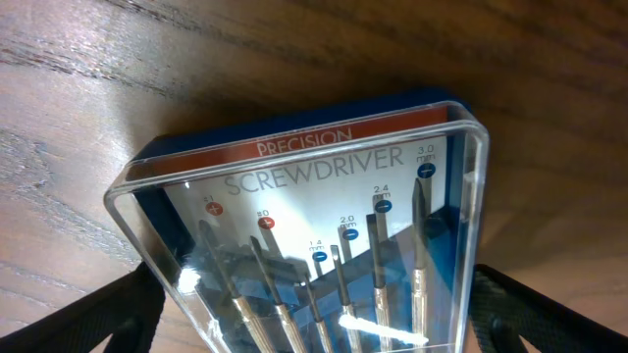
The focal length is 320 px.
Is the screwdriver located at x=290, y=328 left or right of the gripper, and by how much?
Left: 0.5 cm
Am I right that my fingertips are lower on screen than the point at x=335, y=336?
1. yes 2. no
2
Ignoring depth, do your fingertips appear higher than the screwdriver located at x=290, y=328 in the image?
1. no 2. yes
2
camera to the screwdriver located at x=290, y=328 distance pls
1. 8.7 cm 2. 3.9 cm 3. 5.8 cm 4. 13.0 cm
1
